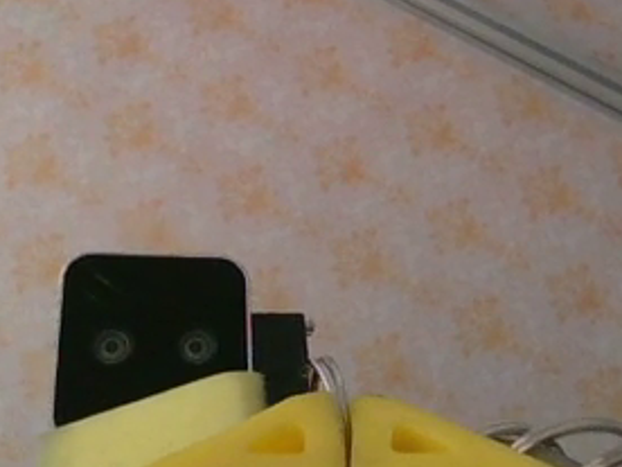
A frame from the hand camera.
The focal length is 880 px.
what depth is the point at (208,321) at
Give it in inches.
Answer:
7.9 inches, roughly.
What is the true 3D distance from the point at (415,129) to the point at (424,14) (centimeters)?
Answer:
roughly 11.7 centimeters
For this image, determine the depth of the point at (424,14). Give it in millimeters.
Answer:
845 millimeters.
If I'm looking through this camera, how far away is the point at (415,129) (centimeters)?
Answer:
83.2 centimeters or so.
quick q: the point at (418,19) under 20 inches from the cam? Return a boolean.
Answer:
false
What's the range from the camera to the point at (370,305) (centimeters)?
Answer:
Looks like 79.7 centimeters.
